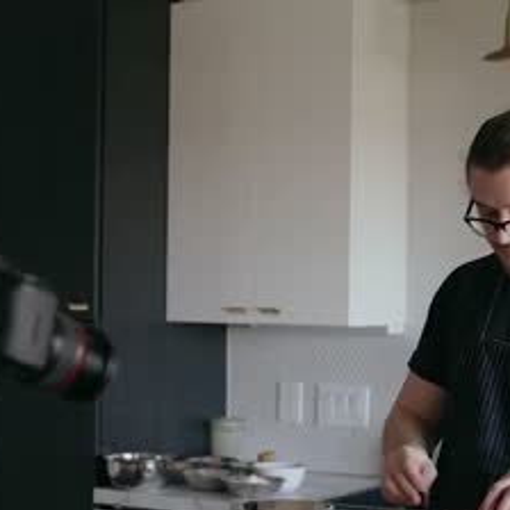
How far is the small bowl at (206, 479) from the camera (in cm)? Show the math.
Edges: (183, 474), (225, 474)
Physical size ≈ 11.2 cm
Size in the image = 225 - 183 = 42 px
Focal length ≈ 1560 px
Depth = focal length × physical size / size in the image = 1560 × 11.2 / 42 = 416.0 cm
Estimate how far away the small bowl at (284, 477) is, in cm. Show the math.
Edges: (255, 467), (307, 469)
Physical size ≈ 13.6 cm
Size in the image = √((307 - 255)² + (469 - 467)²) = 52 px
Depth = focal length × physical size / size in the image = 1560 × 13.6 / 52 = 408.0 cm
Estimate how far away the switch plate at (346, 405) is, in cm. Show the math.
Edges: (316, 405), (371, 405)
Physical size ≈ 16.2 cm
Size in the image = 371 - 316 = 55 px
Depth = focal length × physical size / size in the image = 1560 × 16.2 / 55 = 459.5 cm
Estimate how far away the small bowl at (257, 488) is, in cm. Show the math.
Edges: (224, 485), (283, 484)
Physical size ≈ 15.1 cm
Size in the image = √((283 - 224)² + (485 - 484)²) = 59 px
Depth = focal length × physical size / size in the image = 1560 × 15.1 / 59 = 399.3 cm
